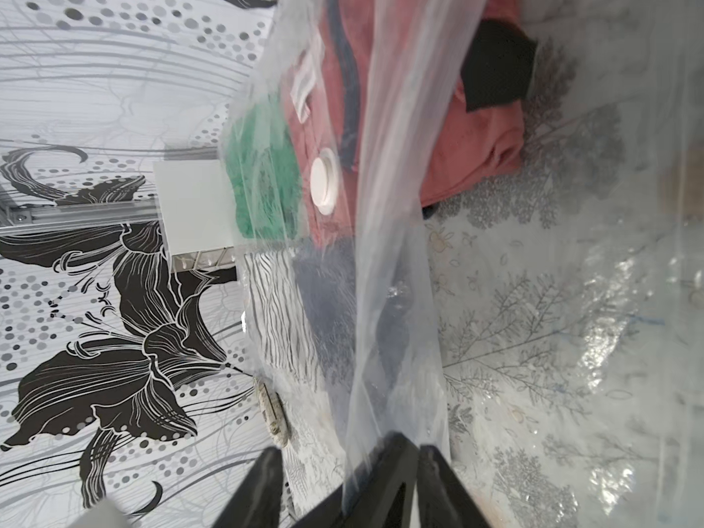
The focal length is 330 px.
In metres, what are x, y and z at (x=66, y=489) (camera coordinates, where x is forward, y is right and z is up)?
(0.627, -0.550, -0.407)

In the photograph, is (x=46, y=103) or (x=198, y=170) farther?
(x=198, y=170)

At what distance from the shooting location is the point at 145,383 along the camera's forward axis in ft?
2.391

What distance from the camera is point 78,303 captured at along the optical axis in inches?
27.99

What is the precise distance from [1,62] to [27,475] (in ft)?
2.143

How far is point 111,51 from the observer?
1.465ft

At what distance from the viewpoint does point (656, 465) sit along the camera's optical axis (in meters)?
0.157

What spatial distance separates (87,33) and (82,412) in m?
0.642

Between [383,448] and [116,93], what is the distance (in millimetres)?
609

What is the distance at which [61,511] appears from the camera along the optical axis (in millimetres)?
615

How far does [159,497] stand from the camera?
0.690m

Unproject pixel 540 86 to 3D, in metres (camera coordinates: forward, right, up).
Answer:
(0.175, 0.096, 0.085)

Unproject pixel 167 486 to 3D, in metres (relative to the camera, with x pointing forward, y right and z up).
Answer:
(0.702, -0.397, -0.447)

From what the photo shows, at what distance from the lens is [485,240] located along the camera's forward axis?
21.7 centimetres

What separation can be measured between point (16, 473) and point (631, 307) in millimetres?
936

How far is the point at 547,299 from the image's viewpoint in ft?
0.619

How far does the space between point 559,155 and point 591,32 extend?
0.161 feet

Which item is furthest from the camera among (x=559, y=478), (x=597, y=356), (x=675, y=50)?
(x=559, y=478)

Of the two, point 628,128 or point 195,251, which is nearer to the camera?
point 628,128

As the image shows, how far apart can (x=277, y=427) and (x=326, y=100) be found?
0.578m

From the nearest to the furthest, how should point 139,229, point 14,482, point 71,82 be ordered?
point 71,82 < point 14,482 < point 139,229

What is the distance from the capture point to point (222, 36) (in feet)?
1.546

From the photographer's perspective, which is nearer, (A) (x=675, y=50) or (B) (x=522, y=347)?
(A) (x=675, y=50)
